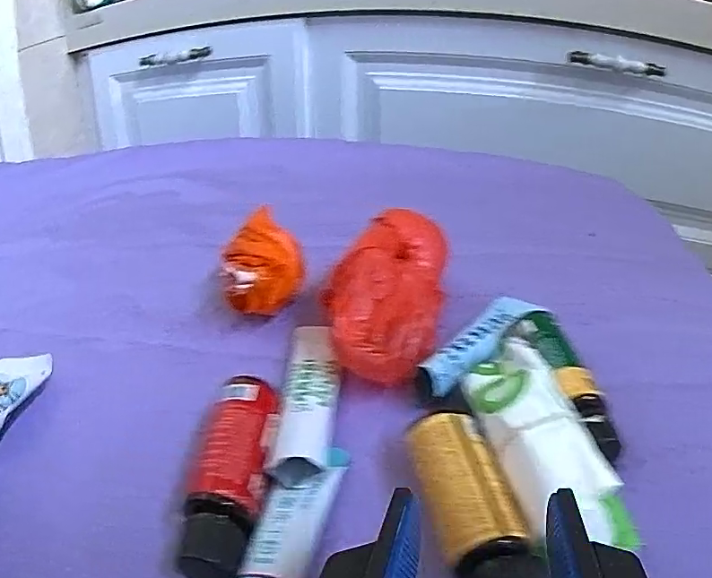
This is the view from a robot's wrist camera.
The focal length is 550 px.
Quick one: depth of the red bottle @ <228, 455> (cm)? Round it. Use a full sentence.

The depth of the red bottle @ <228, 455> is 16 centimeters.

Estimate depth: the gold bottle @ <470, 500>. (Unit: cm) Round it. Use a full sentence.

The gold bottle @ <470, 500> is at a depth of 14 centimeters.

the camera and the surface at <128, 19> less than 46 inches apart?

yes

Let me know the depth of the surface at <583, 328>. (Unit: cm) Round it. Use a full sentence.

From where the picture was taken, the surface at <583, 328> is about 24 centimeters away.

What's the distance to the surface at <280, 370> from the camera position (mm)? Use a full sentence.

From the lens, the surface at <280, 370> is about 228 millimeters away.

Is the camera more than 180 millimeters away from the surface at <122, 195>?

yes

